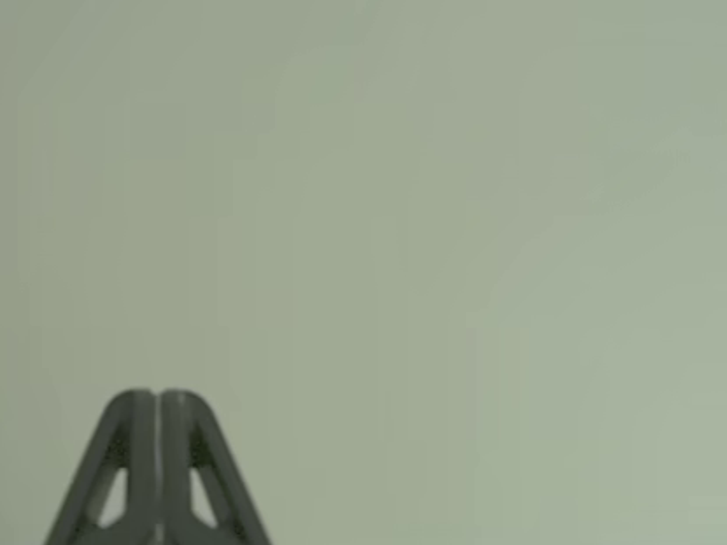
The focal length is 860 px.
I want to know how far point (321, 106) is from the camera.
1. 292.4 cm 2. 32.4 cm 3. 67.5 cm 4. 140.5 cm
3
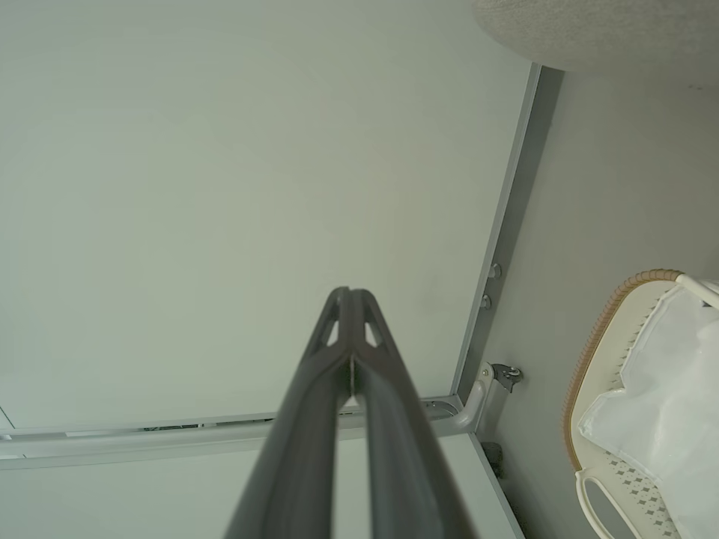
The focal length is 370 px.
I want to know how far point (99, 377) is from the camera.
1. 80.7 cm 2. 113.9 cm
1
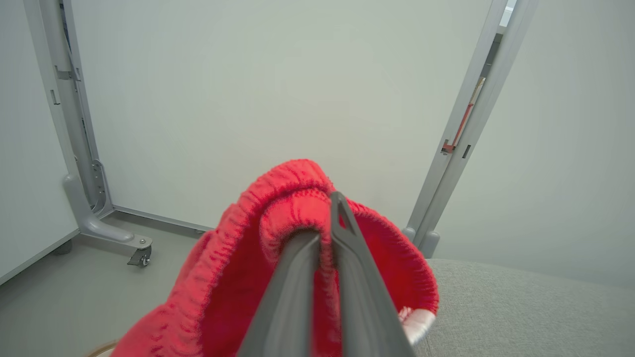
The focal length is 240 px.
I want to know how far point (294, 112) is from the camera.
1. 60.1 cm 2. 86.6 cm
1
